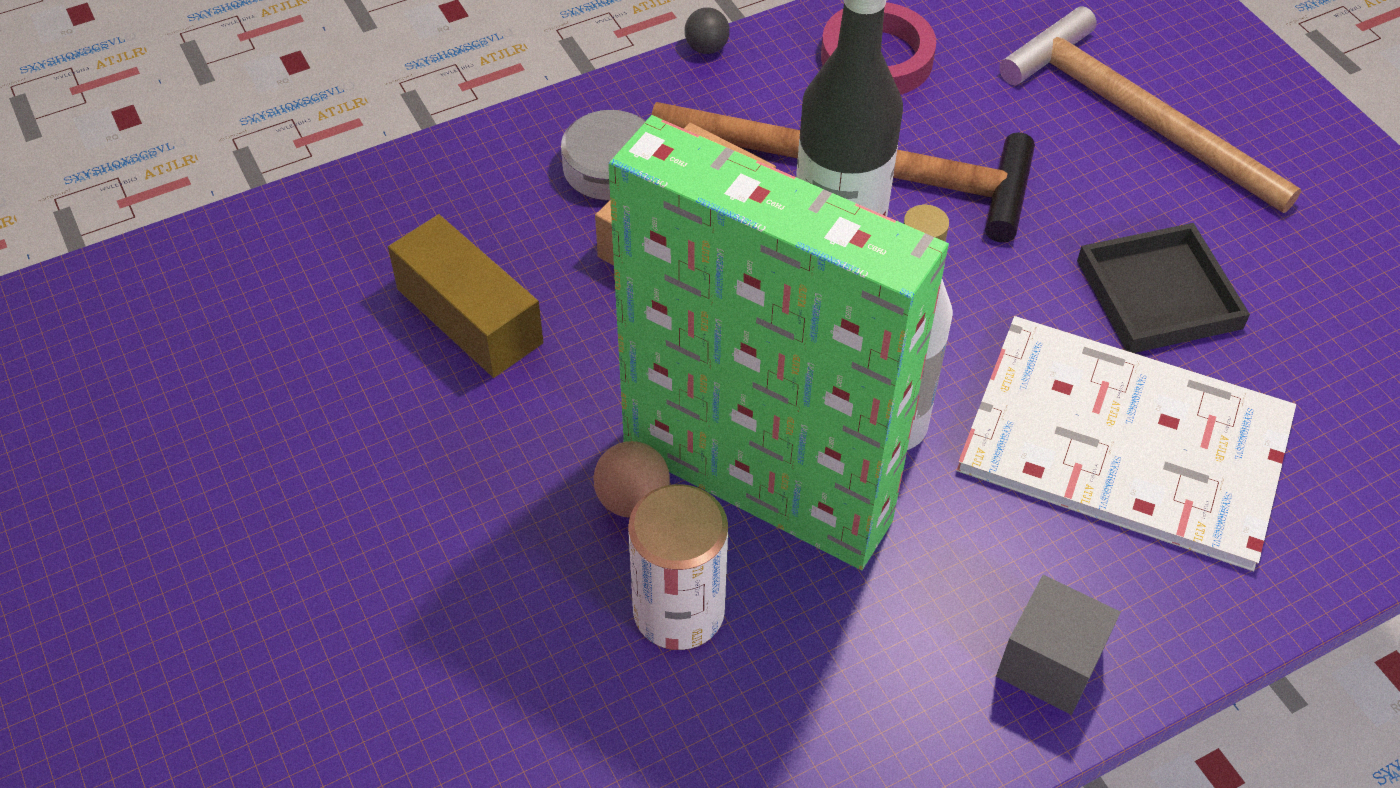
Q: I'd like the distance from the camera to the ball at pixel [707, 30].
a. 2.43 m
b. 6.77 m
c. 4.06 m
d. 1.46 m
A: d
Q: Compare the depth of the hammer at pixel [908, 164] and the box at pixel [769, 335]; which is closer to the camera?
a. the hammer
b. the box
A: b
Q: How far from the camera would you say the point at [843, 110] is?
a. 0.68 m
b. 1.96 m
c. 0.40 m
d. 1.15 m
A: d
Q: Checking: how far is the point at [614, 416] from my camera right now?
a. 1.24 m
b. 2.04 m
A: a
Q: Of the point at [933, 19] and the point at [1016, 383], which one is farther from the camera?
a. the point at [933, 19]
b. the point at [1016, 383]
A: a
Q: Out of the point at [854, 703] and the point at [1177, 315], which one is the farther away?
a. the point at [1177, 315]
b. the point at [854, 703]
A: a
Q: how far is it the point at [1177, 315] to the hammer at pixel [908, 164]
a. 0.51 m
b. 0.26 m
A: b
